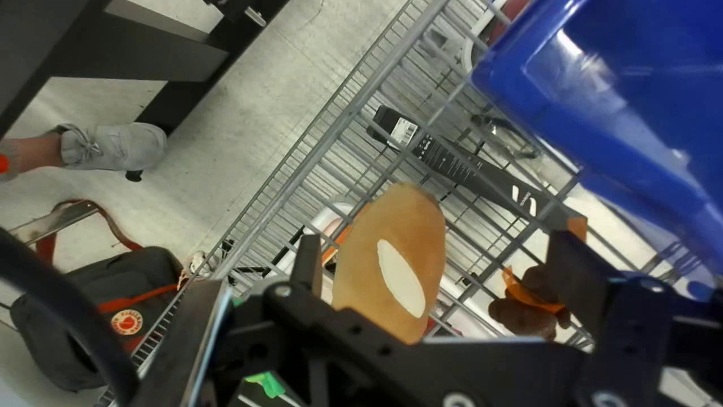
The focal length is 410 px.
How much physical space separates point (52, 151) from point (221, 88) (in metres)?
0.323

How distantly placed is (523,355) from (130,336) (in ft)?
3.403

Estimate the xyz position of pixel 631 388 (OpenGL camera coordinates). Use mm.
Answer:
(45, -31, -70)

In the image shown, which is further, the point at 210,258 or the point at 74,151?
the point at 210,258

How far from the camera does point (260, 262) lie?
1.002 metres

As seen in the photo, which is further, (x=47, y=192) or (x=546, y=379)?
(x=47, y=192)

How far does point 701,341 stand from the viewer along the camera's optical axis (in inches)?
4.34

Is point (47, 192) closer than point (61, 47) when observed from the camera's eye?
No

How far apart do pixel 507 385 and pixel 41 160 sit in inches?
33.83

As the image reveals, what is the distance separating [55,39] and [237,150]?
0.708 m

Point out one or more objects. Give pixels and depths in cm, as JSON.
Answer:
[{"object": "dark backpack", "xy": [126, 323], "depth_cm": 91.3}, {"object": "grey shoe", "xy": [115, 148], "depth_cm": 78.3}]

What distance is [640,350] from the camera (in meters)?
0.082

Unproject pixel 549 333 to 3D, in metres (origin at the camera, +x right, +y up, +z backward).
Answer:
(0.122, -0.083, -0.268)

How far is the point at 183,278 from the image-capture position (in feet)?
3.169

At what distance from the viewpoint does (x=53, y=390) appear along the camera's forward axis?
3.175 feet

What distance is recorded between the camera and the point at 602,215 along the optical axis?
98.7cm

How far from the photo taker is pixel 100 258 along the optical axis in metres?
0.962

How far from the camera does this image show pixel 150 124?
84.4 cm
